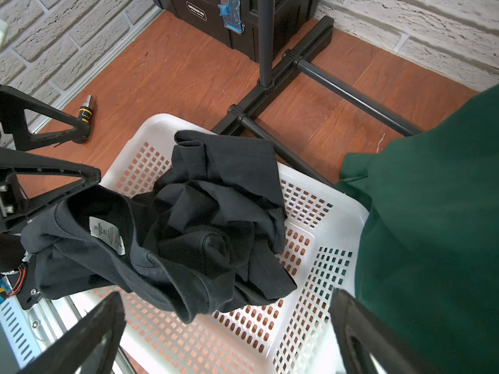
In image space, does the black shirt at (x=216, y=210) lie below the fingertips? no
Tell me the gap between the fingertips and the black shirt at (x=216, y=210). 0.204 metres
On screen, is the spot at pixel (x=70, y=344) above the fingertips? no
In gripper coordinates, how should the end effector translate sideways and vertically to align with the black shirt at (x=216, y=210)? 0.020 metres left, then 0.077 metres down
